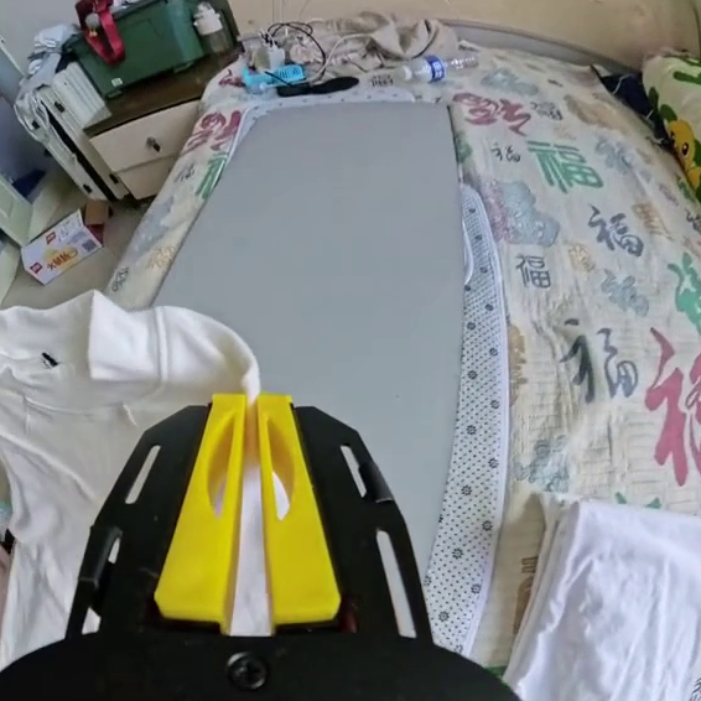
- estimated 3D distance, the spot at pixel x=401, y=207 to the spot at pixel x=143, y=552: 50.6 centimeters.
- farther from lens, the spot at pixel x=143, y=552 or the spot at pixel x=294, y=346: The spot at pixel x=294, y=346.
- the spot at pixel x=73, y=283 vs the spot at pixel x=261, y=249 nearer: The spot at pixel x=261, y=249.
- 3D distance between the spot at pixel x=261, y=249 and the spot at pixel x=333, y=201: 13.2 centimeters.
